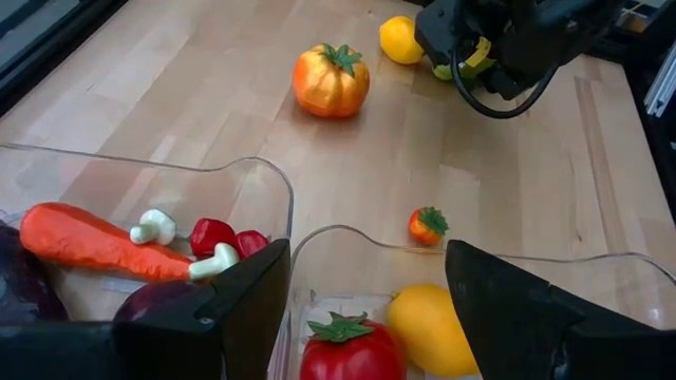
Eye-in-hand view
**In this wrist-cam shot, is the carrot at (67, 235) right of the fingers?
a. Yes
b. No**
b

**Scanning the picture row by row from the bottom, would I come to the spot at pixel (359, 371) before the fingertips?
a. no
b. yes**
b

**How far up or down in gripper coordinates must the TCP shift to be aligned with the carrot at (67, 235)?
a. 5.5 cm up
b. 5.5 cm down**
b

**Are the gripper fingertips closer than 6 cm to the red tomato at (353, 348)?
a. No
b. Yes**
a

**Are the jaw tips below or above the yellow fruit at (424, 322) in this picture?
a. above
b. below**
a

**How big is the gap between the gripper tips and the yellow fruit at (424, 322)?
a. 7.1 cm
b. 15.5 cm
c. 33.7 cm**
b

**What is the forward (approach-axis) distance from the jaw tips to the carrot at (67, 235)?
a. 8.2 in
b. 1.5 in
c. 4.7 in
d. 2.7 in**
c

